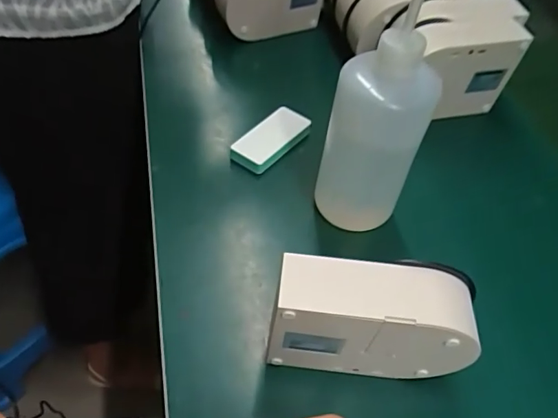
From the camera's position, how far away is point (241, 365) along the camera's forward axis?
0.360 metres

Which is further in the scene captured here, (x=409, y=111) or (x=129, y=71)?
(x=129, y=71)

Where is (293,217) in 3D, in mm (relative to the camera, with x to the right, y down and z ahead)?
(13, 10, 479)

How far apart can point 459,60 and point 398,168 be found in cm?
17.3

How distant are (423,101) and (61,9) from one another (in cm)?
41.2

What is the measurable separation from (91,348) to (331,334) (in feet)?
2.520

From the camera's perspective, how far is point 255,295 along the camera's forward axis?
410 mm

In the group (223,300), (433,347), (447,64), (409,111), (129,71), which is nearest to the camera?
(433,347)

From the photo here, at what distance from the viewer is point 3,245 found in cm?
81.1

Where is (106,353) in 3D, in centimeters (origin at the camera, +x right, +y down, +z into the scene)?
(-34.7, 29.3, 93.2)

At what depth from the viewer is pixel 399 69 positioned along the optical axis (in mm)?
358

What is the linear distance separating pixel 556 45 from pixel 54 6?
2.086 ft

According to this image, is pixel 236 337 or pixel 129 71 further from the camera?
pixel 129 71

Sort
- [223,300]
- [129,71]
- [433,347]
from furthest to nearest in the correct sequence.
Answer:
[129,71] > [223,300] > [433,347]

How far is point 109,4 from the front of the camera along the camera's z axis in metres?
0.577

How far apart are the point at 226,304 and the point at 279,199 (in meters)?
0.137

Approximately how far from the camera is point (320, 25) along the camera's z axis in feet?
2.230

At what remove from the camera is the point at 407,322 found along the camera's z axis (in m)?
0.295

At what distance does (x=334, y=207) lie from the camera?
0.460 m

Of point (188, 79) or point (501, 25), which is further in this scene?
point (188, 79)

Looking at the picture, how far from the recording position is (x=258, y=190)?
19.64 inches

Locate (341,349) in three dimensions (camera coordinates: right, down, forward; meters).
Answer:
(0.043, 0.098, 0.333)

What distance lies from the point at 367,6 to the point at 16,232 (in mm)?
675
